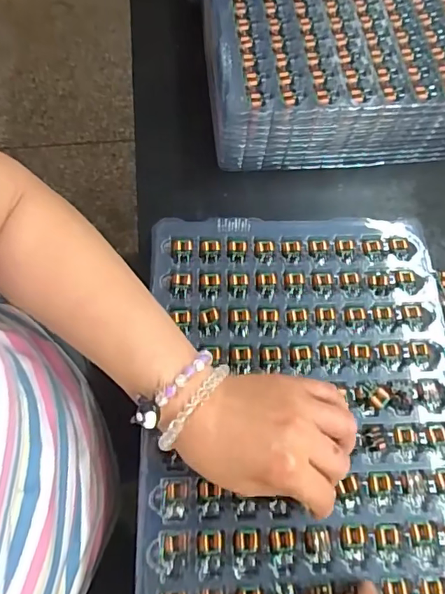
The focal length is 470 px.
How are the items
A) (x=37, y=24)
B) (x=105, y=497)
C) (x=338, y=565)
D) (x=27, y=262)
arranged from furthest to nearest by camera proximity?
1. (x=37, y=24)
2. (x=105, y=497)
3. (x=338, y=565)
4. (x=27, y=262)

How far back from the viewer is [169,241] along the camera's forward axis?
40.2cm

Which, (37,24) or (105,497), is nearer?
(105,497)

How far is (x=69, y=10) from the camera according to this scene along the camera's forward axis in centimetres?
147.6

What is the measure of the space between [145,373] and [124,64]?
1.37 m

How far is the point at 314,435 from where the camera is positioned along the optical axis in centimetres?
30.0

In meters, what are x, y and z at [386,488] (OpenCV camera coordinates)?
(0.116, 0.130, 0.350)

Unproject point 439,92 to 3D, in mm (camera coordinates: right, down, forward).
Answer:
(197, -187, 397)

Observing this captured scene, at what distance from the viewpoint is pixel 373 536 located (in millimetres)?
342

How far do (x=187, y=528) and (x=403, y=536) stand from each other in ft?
0.48

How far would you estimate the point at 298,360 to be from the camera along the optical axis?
37.9 cm

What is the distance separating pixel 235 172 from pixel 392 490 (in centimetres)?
29.8

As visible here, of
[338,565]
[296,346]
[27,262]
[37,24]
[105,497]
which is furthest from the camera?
[37,24]

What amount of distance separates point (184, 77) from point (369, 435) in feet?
1.33

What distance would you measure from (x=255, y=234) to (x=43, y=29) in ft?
4.90

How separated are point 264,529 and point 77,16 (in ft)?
5.46

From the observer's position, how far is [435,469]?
0.35 metres

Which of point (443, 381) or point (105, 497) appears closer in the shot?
point (443, 381)

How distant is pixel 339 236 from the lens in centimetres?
40.9

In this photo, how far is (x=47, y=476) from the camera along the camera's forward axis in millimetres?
324

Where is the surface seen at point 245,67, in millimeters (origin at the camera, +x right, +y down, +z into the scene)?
(22, -213, 407)

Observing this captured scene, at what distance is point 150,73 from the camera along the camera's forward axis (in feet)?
1.66

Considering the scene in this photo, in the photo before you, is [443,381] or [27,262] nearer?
[27,262]
